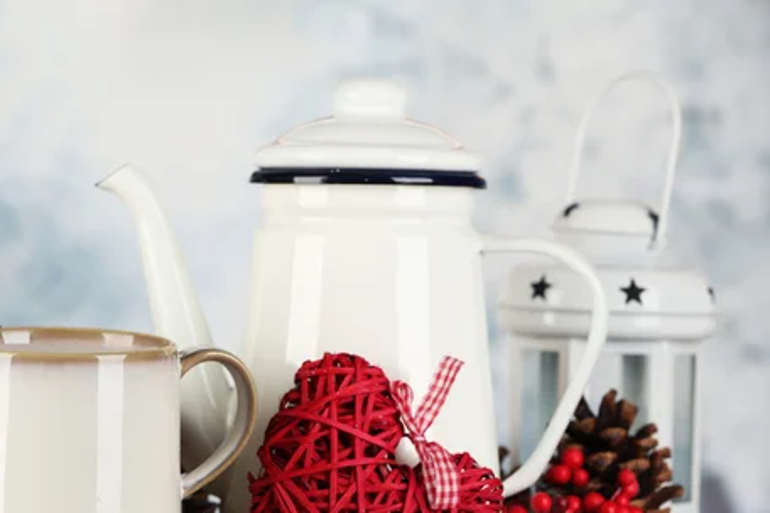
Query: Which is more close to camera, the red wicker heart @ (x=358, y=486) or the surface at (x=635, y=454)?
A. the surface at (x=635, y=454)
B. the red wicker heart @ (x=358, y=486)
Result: B
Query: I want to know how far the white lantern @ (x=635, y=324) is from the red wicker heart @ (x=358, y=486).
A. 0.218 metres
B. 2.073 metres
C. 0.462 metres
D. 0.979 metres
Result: A
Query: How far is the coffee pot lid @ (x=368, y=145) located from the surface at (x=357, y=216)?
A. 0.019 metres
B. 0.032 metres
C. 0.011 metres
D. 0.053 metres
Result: B
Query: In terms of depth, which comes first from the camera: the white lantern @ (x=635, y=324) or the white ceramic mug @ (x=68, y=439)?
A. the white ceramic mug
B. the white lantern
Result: A
